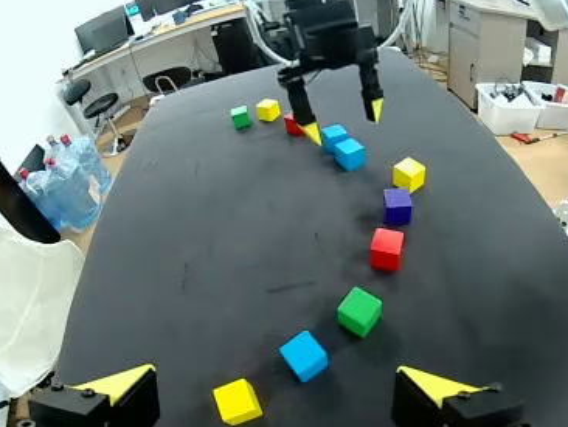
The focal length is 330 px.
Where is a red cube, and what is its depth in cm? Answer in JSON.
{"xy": [388, 241], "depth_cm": 31.9}
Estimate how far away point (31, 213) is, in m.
1.573
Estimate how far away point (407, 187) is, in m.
0.387
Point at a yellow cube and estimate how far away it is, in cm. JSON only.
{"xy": [236, 399], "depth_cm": 25.3}
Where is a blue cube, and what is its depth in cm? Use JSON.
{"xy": [301, 353], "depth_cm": 26.9}
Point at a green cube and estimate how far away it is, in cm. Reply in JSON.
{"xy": [360, 308], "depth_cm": 28.3}
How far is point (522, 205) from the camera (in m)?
0.340
